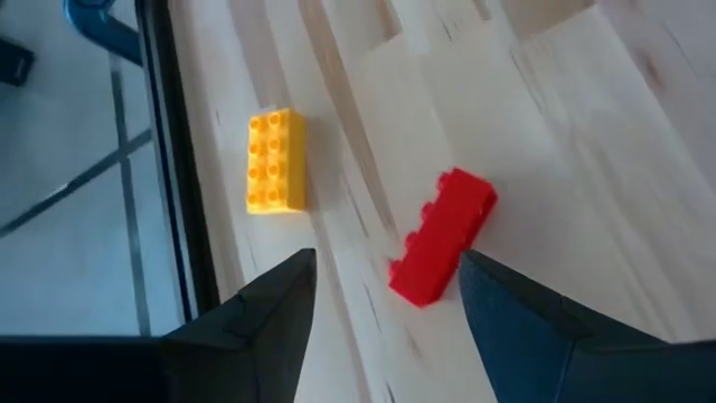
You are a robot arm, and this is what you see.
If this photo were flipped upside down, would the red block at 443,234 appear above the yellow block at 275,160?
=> yes
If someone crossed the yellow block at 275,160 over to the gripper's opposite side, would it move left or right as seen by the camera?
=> right
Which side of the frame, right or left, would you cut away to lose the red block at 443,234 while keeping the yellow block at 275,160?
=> right
